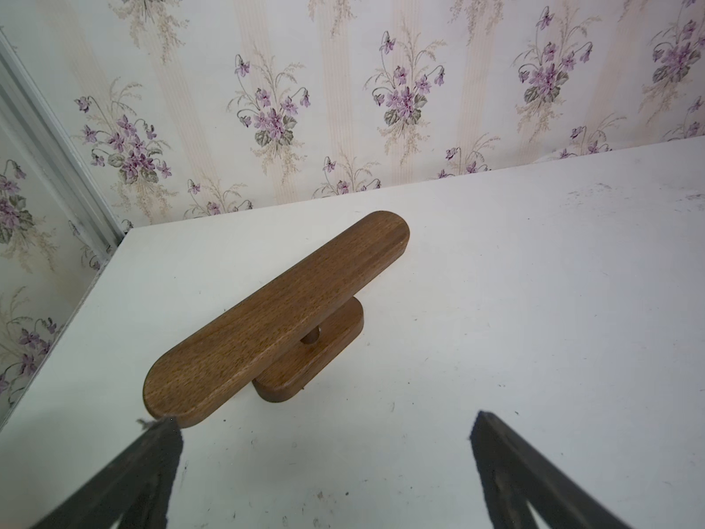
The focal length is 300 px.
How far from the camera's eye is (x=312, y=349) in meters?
0.274

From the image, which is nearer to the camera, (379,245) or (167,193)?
(379,245)

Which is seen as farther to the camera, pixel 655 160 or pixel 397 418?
pixel 655 160

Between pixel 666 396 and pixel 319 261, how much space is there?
0.947 feet

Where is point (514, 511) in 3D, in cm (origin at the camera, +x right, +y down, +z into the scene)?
(4.3, 6.1, 8.4)

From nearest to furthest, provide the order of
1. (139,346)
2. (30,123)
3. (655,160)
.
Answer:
(139,346), (30,123), (655,160)

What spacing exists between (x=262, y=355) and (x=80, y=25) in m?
0.437

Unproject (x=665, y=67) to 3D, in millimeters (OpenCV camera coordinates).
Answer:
(510, -303, 530)

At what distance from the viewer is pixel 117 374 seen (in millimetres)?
284

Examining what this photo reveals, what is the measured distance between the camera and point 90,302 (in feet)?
1.173

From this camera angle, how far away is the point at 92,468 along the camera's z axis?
225 millimetres

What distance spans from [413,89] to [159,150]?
394mm

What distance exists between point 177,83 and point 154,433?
449 millimetres

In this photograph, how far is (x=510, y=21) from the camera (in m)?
0.440

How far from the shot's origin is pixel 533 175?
50.9 cm

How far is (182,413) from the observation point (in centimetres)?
17.8

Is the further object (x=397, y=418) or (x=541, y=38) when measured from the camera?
(x=541, y=38)

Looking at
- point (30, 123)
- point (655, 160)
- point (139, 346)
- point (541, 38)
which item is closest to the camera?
point (139, 346)

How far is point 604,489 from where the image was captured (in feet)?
0.693

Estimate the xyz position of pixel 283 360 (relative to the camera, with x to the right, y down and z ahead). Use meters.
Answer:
(-0.064, 0.081, 0.266)

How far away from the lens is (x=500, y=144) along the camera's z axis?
547 millimetres

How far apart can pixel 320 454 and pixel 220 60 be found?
0.447 metres

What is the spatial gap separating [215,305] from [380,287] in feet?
0.647
